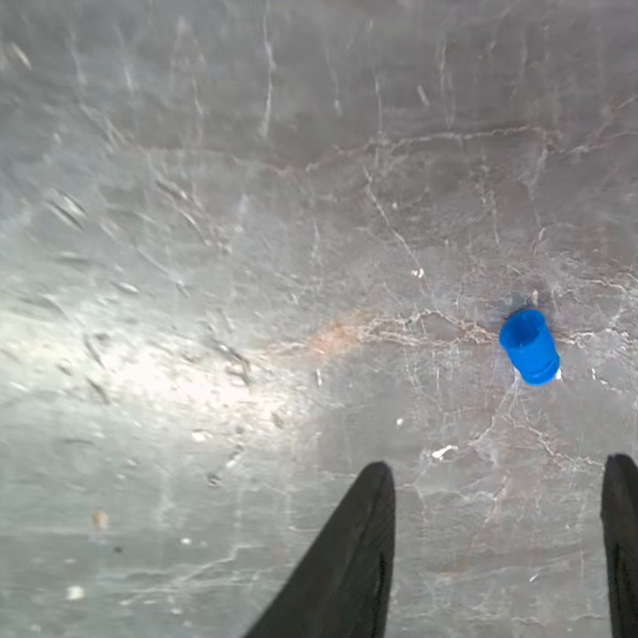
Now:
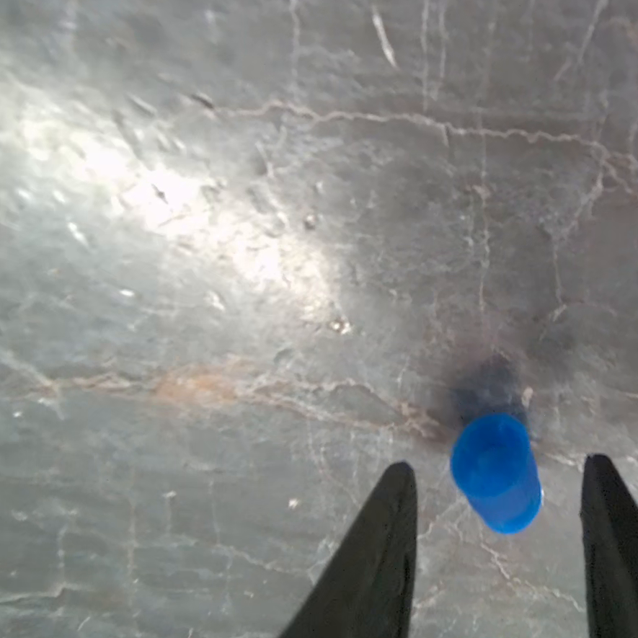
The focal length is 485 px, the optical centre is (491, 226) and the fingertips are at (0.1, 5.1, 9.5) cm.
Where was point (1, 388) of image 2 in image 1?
[209, 369]
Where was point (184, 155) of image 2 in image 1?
[325, 182]
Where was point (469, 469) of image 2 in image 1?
[515, 348]
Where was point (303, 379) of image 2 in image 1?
[399, 316]
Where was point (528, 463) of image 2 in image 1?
[548, 340]
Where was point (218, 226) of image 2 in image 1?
[344, 221]
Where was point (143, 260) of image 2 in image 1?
[301, 253]
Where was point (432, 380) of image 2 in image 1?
[476, 299]
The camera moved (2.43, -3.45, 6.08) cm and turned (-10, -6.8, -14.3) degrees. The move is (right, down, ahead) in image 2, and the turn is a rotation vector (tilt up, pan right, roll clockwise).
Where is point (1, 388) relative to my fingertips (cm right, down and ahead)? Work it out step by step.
Same point in image 1: (209, 369)
Lens distortion: small
With the camera's turn undone = (209, 369) rotated by (10, 6.8, 14.3) degrees = (272, 215)
Shift in x = 272 - 1 = 271 px
Pixels from centre = 272 - 491 = -219 px
Depth = (focal length * move right - pixels from centre * move ahead) / shift = (485 * 2.43 - (-219) * 6.08) / 271 = (1178.55 - (-1331.52)) / 271 = 2510.07 / 271 = 9.3 cm
Right of the camera ~ -9.4 cm
Down from the camera ~ 2.9 cm
Offset = (right, down, depth) - fingertips = (-9.4, 2.9, 9.3) - (0.1, 5.1, 9.5) = (-9.5, -2.2, -0.2) cm
Would the fingertips close on that exact spot? no
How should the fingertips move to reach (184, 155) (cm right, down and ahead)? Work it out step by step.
Same point in image 1: (325, 182)
Lens distortion: small
With the camera's turn undone = (325, 182) rotated by (10, 6.8, 14.3) degrees = (408, 65)
Shift in x = 408 - 184 = 224 px
Pixels from centre = 408 - 491 = -83 px
Depth = (focal length * move right - pixels from centre * move ahead) / shift = (485 * 2.43 - (-83) * 6.08) / 224 = (1178.55 - (-504.64)) / 224 = 1683.19 / 224 = 7.5 cm
Right of the camera = (x - centre x) * depth / focal length = (184 - 491) * 7.5 / 485 = -4.7 cm
Down from the camera = (y - centre y) * depth / focal length = (155 - 226) * 7.5 / 485 = -1.1 cm
Offset = (right, down, depth) - fingertips = (-4.7, -1.1, 7.5) - (0.1, 5.1, 9.5) = (-4.8, -6.2, -2.0) cm
Would the fingertips close on that exact spot? no
